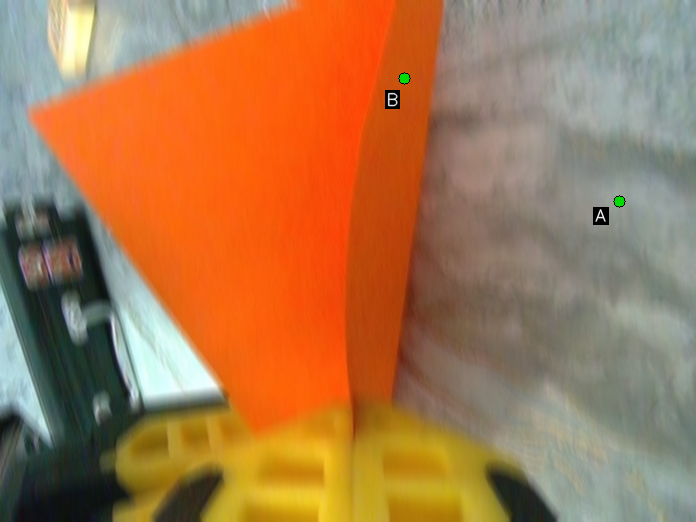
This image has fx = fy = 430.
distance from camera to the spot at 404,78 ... 0.089 metres
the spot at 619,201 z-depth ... 0.075 metres
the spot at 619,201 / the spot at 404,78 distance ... 0.048 metres
